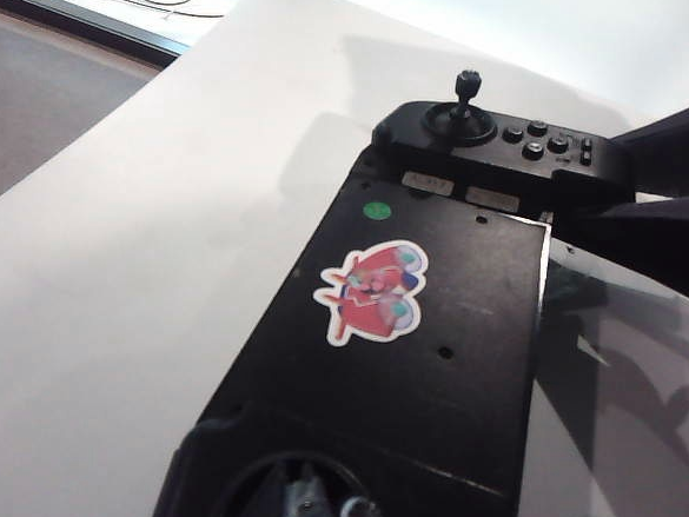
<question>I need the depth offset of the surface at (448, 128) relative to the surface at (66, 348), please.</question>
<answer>2.2 in, approximately.</answer>
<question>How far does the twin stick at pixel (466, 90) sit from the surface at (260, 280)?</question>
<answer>About 4.4 in, straight-line.</answer>
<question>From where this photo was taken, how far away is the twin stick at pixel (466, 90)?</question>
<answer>It's 8.5 in away.</answer>
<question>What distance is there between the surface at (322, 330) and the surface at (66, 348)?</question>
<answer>They're about 3.2 in apart.</answer>
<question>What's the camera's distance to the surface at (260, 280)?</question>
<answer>Looks like 8.0 in.</answer>
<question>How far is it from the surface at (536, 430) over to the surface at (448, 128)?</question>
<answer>About 4.8 in, straight-line.</answer>
